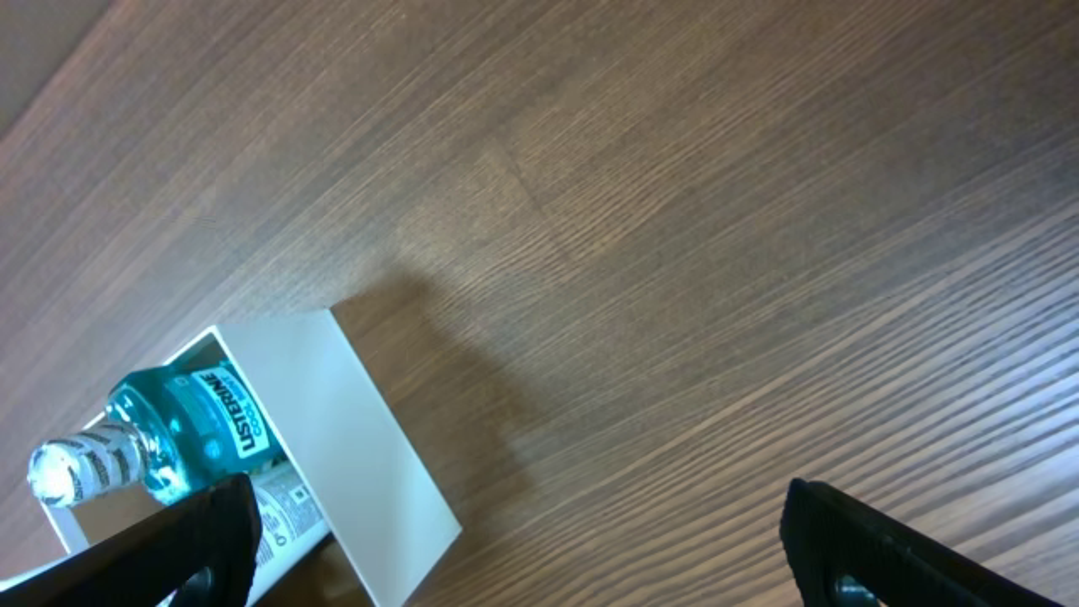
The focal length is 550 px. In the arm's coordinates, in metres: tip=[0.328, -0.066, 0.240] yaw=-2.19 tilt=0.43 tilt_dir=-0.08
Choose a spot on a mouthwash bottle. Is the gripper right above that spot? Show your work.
Mouthwash bottle: pixel (177, 429)
Going straight down, the gripper lands at: (630, 334)
Offset right in the image ≈ -0.215 m
Offset up in the image ≈ -0.040 m
Image right, in the arm's axes = (cos(yaw), sin(yaw)) = (cos(-2.19), sin(-2.19)) = (-0.580, -0.814)
Image up, in the arm's axes = (-sin(yaw), cos(yaw)) = (0.814, -0.580)
Move = offset right × image right + offset up × image up = -0.215 × (-0.580, -0.814) + (-0.040) × (0.814, -0.580) = (0.092, 0.198) m
Target = tip + move = (0.328, -0.066) + (0.092, 0.198) = (0.420, 0.132) m
Length of the move = √(0.092² + 0.198²) = 0.218 m
Lined up (within 0.02 m)? 0.218 ≥ 0.02, so no
